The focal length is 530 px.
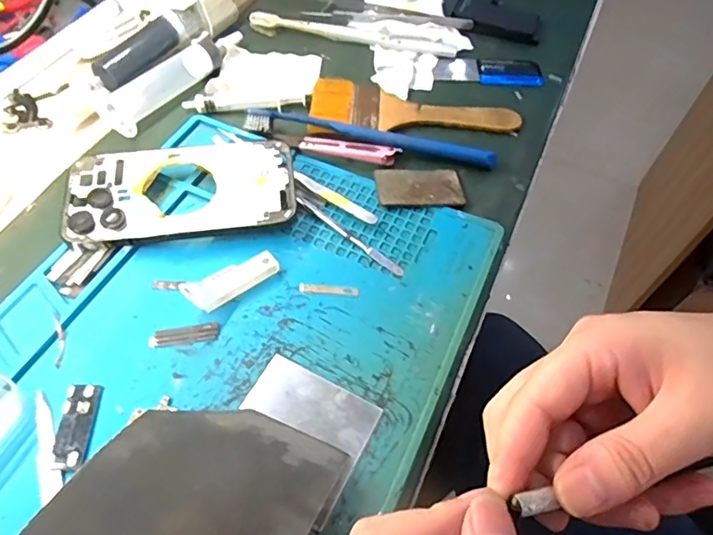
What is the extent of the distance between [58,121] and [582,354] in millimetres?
402

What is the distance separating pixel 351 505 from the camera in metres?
0.256

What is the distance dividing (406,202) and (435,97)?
12.8 cm

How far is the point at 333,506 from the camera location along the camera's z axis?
25.5 centimetres

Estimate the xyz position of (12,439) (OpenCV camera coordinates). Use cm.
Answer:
(-17.1, 8.6, 26.4)

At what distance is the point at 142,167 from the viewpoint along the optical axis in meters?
0.354

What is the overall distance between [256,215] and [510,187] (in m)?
0.182

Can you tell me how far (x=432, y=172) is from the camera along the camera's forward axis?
384mm

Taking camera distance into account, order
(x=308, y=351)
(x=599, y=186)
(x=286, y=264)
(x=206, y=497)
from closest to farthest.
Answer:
(x=206, y=497) → (x=308, y=351) → (x=286, y=264) → (x=599, y=186)

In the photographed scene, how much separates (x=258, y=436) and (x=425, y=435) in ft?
0.281

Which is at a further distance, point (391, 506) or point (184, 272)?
point (184, 272)

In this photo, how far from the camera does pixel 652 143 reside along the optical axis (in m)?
1.422

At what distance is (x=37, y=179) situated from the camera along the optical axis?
366 mm

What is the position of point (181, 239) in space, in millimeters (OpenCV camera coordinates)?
(-111, -18, 338)

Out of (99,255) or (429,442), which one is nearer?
(429,442)

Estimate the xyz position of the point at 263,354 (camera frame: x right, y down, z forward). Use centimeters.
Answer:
(-5.2, 4.9, 29.9)

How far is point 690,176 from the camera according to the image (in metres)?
0.996

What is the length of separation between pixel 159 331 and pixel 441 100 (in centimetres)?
28.6

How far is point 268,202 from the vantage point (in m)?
0.342

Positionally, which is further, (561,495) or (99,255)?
(99,255)

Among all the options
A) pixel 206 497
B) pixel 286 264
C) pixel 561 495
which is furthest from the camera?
pixel 286 264

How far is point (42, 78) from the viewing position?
43.1 centimetres

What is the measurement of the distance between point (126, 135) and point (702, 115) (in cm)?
95.1
